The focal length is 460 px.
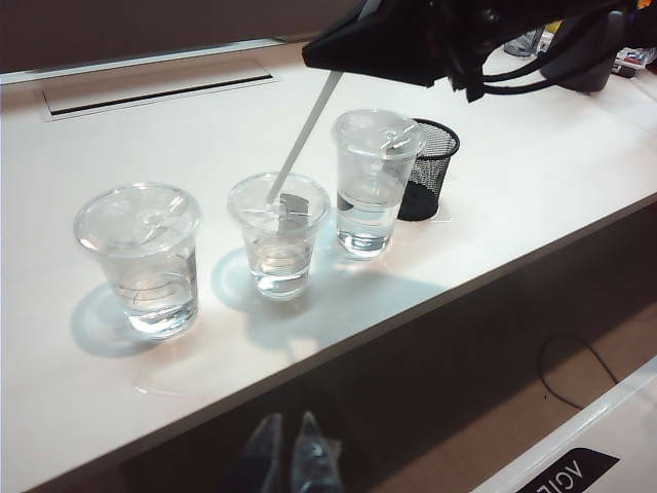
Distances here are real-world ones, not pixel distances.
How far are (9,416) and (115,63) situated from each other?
0.688 m

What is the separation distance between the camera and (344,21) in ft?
1.001

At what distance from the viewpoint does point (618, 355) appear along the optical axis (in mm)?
1395

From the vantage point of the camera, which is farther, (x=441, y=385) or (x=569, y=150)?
(x=441, y=385)

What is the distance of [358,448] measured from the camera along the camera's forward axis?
112.4 centimetres

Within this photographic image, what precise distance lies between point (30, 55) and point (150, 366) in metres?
0.629

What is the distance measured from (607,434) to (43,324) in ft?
1.686

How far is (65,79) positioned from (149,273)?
61.1cm

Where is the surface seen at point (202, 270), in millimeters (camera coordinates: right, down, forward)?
(-147, 25, 510)

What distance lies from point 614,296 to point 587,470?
55.58 inches

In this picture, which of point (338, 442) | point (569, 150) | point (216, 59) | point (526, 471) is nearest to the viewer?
point (526, 471)

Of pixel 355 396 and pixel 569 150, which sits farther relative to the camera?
pixel 355 396

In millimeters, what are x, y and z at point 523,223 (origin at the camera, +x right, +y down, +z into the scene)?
(246, -32, 619)

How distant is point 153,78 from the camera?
2.725ft

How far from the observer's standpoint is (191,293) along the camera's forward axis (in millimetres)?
433

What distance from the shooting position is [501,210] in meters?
0.636

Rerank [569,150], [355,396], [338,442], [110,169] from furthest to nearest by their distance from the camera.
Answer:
1. [355,396]
2. [338,442]
3. [569,150]
4. [110,169]

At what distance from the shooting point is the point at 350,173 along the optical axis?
47.0 cm

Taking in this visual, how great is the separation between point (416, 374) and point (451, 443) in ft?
0.652

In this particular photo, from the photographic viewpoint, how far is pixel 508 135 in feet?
2.601

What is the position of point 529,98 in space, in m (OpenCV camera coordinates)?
(0.373, -0.291, 0.910)

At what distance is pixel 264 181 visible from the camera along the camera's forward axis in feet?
1.483

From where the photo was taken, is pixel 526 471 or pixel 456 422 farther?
pixel 456 422
